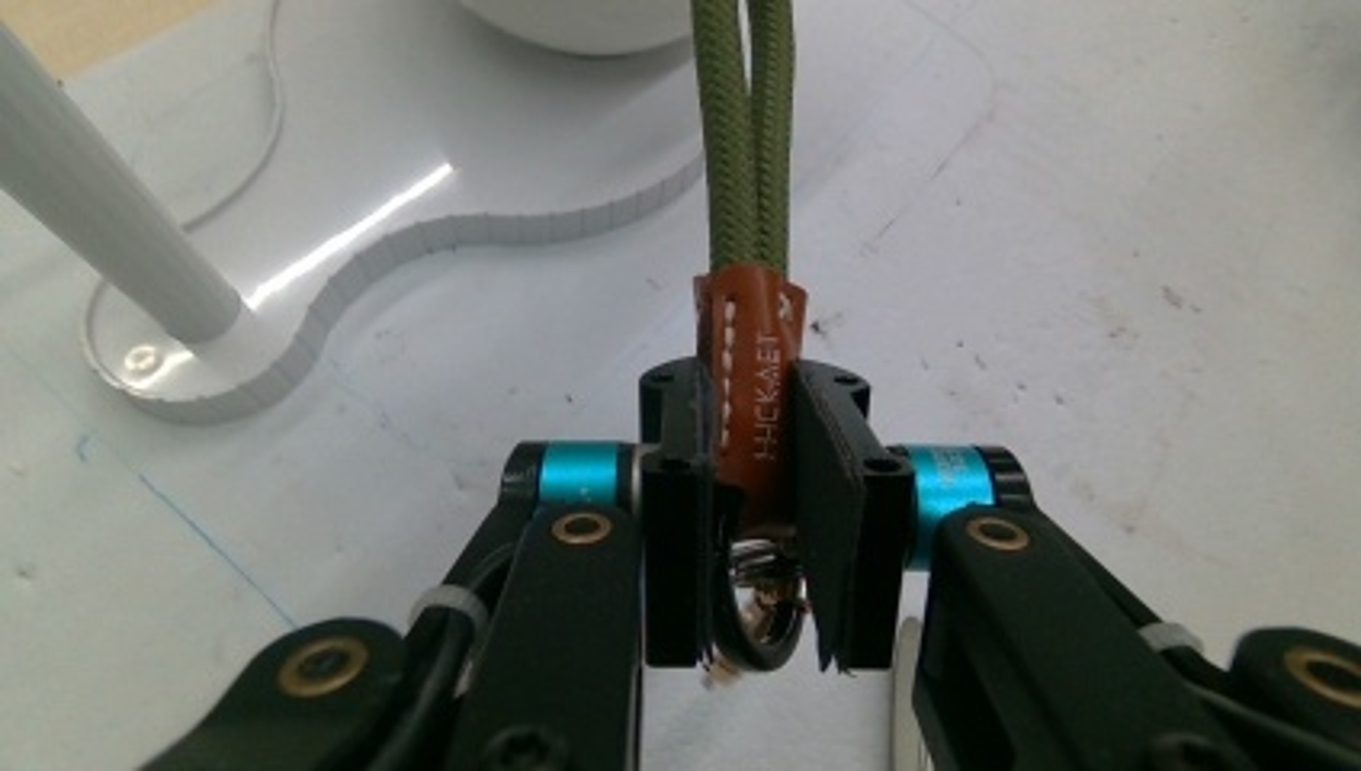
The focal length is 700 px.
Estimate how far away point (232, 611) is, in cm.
17.9
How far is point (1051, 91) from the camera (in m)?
0.302
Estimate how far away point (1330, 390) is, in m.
0.260
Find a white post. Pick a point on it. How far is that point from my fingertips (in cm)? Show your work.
Where the fingertips would meet: pixel (740, 431), depth ≈ 11.4 cm
White post: pixel (69, 178), depth ≈ 13.8 cm
Ahead = object depth − fingertip depth = 13.8 − 11.4 = 2.4 cm
Right of the fingertips ≈ -13.2 cm
Down from the fingertips ≈ -4.9 cm
Total distance = √(ahead² + right² + down²) = √(2.4² + (-13.2)² + (-4.9)²) = 14.3 cm
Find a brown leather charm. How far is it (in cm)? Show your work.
Location: (752, 303)
Edges: (751, 265), (751, 534)
Span in pixels = 534 − 265 = 269 px
Real span ≈ 3.9 cm
Distance from the camera = focal length × real span ÷ span in pixels = 700 × 3.9 ÷ 269 = 10.1 cm
